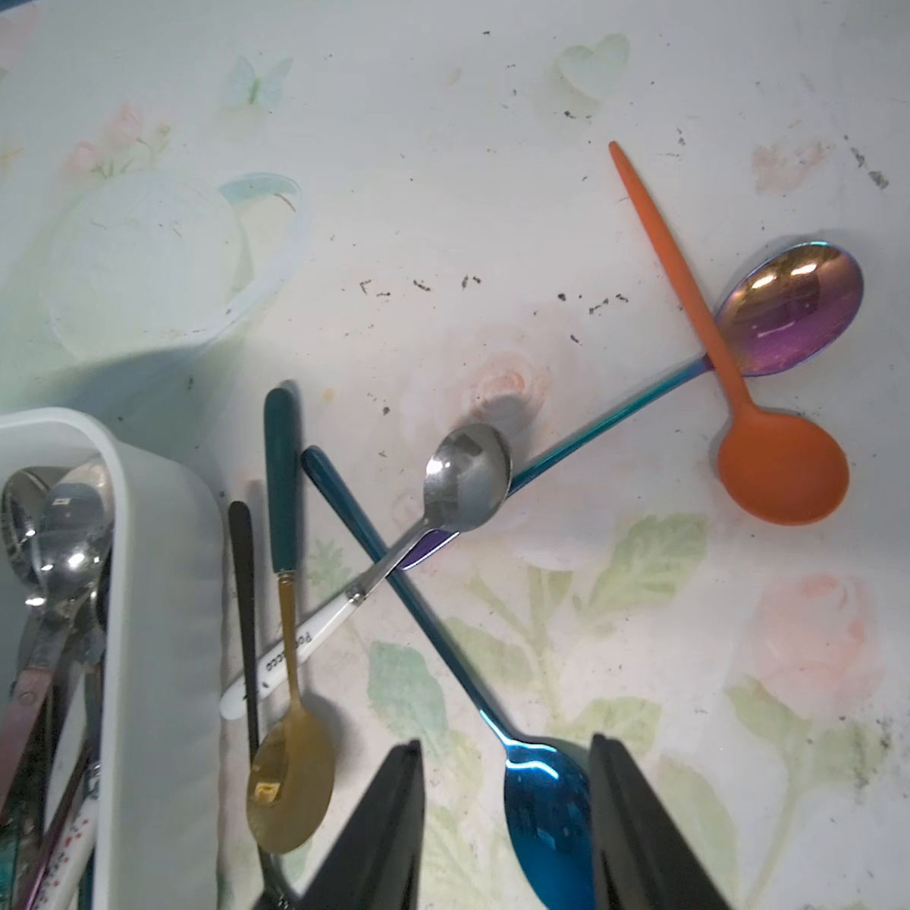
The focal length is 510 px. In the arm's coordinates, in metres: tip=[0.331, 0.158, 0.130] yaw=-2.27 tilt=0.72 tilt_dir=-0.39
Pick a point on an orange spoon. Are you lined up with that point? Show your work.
Orange spoon: at (782, 462)
Spot straight below the gripper: (570, 665)
Gap right in the image ≈ 0.084 m
Gap up in the image ≈ 0.074 m
Image right, in the arm's axes = (cos(yaw), sin(yaw)) = (cos(-2.27), sin(-2.27)) = (-0.644, -0.765)
Image up, in the arm's axes = (-sin(yaw), cos(yaw)) = (0.765, -0.644)
Move = gap right · image right + gap up · image up = 0.084 · (-0.644, -0.765) + 0.074 · (0.765, -0.644) = (0.003, -0.112) m
New position = tip + move = (0.331, 0.158) + (0.003, -0.112) = (0.334, 0.046) m
Distance to move = √(0.003² + (-0.112)²) = 0.112 m
Lined up (within 0.02 m)? 0.112 ≥ 0.02, so no
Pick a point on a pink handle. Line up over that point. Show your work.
Pink handle: at (33, 680)
Spot straight below the gripper: (570, 665)
Gap right in the image ≈ -0.247 m
Gap up in the image ≈ -0.012 m
Image right, in the arm's axes = (cos(yaw), sin(yaw)) = (cos(-2.27), sin(-2.27)) = (-0.644, -0.765)
Image up, in the arm's axes = (-sin(yaw), cos(yaw)) = (0.765, -0.644)
Move = gap right · image right + gap up · image up = -0.247 · (-0.644, -0.765) + (-0.012) · (0.765, -0.644) = (0.150, 0.197) m
New position = tip + move = (0.331, 0.158) + (0.150, 0.197) = (0.481, 0.355) m
Distance to move = √(0.150² + 0.197²) = 0.248 m
Already lined up (within 0.02 m)? 0.248 ≥ 0.02, so no
